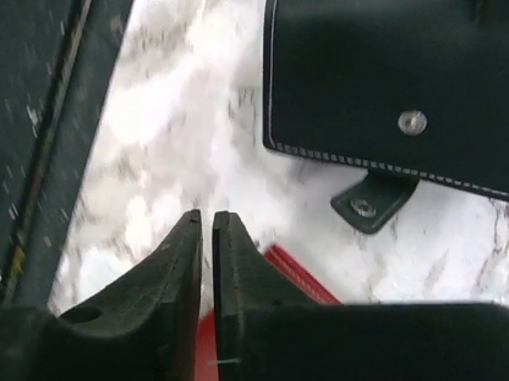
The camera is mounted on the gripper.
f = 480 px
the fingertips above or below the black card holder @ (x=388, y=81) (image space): below
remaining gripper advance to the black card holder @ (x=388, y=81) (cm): 3.9
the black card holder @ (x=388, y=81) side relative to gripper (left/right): right
